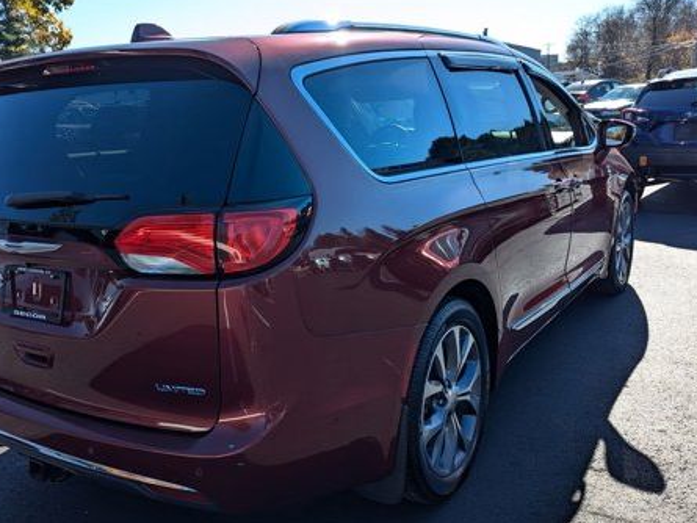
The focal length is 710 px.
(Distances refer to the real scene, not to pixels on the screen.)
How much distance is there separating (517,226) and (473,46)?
3.14ft

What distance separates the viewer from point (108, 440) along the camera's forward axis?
214cm

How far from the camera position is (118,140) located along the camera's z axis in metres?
2.22

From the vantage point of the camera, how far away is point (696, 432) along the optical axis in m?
3.46

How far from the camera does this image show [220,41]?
7.49 ft

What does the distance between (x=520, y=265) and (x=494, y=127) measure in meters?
0.67

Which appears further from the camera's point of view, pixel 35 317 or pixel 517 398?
pixel 517 398

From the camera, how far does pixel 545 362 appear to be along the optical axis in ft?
14.3

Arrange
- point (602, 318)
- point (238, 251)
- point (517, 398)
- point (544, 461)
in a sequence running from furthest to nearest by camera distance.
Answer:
point (602, 318), point (517, 398), point (544, 461), point (238, 251)

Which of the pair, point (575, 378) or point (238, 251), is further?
point (575, 378)

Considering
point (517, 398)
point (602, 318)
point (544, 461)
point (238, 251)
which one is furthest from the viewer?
point (602, 318)

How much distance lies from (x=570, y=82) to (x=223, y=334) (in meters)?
49.1

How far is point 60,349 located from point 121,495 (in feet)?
3.47

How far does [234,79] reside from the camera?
7.01ft

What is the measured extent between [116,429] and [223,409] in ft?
1.25

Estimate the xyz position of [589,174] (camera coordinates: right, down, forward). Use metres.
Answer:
(1.53, -0.55, 4.62)

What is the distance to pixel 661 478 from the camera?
3081mm

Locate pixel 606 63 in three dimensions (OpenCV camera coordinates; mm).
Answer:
(21487, -16552, 60669)

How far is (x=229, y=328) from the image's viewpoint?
197cm

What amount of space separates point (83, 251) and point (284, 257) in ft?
2.00

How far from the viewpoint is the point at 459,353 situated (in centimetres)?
296

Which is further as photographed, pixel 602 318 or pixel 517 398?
pixel 602 318

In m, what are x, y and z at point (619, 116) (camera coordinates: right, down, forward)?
(4.04, -2.17, 10.90)
